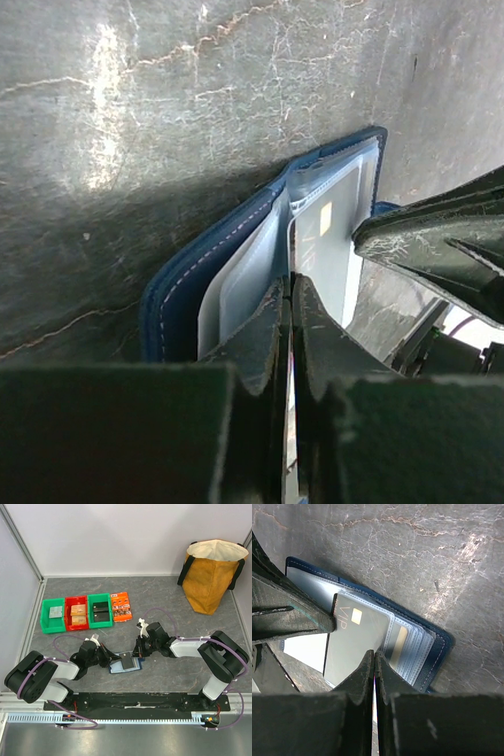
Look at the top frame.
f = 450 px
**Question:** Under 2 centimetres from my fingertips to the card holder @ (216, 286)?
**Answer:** nope

